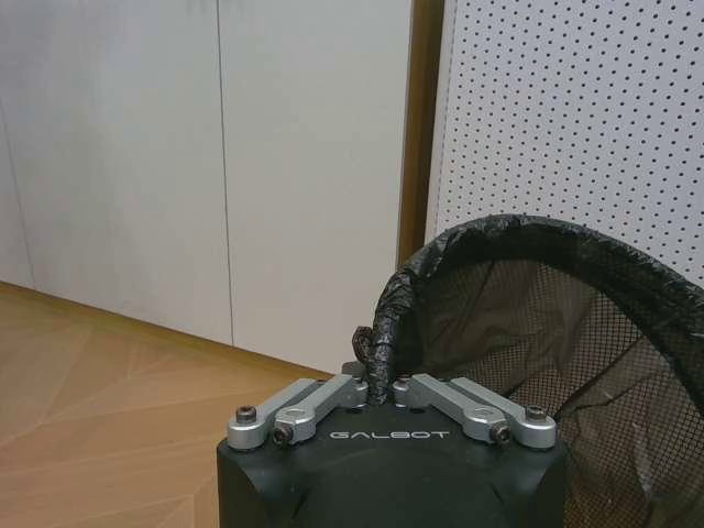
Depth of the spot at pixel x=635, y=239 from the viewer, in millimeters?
607 millimeters
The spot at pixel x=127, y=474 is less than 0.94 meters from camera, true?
Yep
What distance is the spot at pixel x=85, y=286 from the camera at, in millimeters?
1211 millimeters
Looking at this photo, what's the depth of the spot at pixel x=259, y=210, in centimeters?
89.8 centimeters
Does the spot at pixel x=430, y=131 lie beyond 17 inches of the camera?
Yep
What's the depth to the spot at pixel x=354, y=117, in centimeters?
76.2 centimeters
